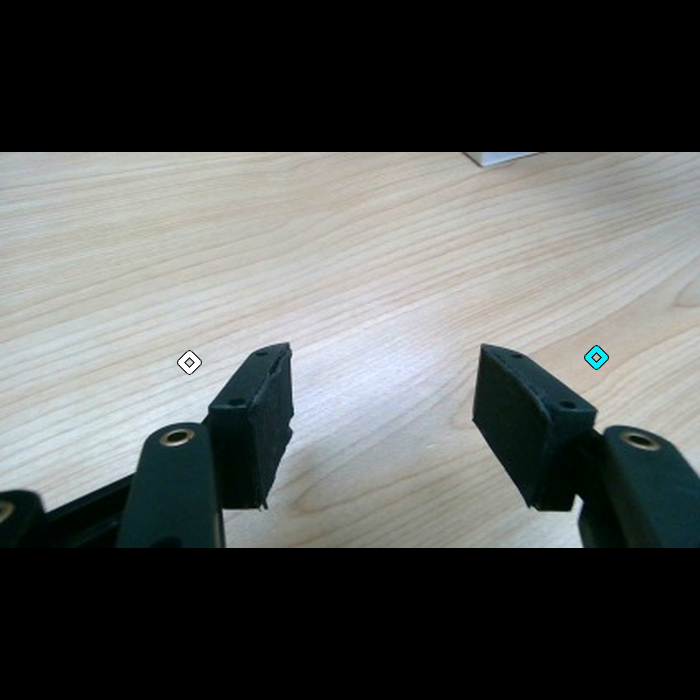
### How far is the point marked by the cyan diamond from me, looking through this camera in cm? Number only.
15

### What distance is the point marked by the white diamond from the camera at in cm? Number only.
14

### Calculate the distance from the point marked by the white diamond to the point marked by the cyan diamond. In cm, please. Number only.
16

